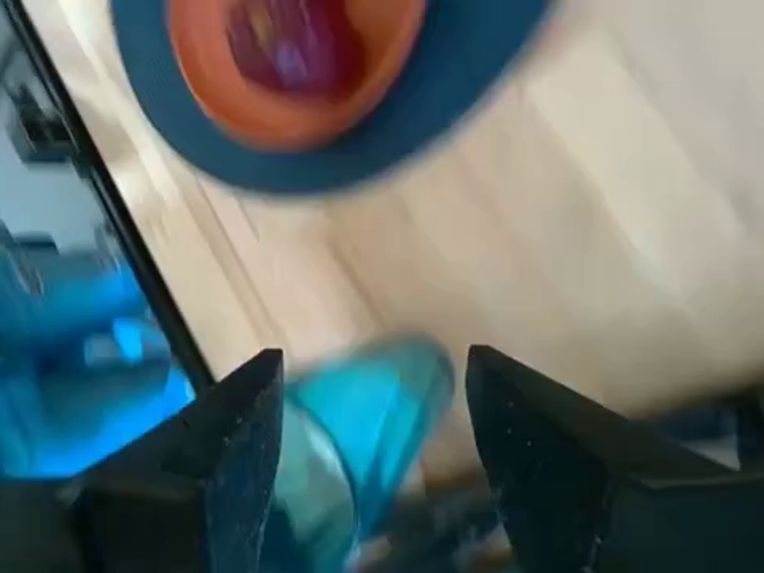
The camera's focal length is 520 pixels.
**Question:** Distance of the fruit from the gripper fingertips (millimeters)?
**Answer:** ~222mm

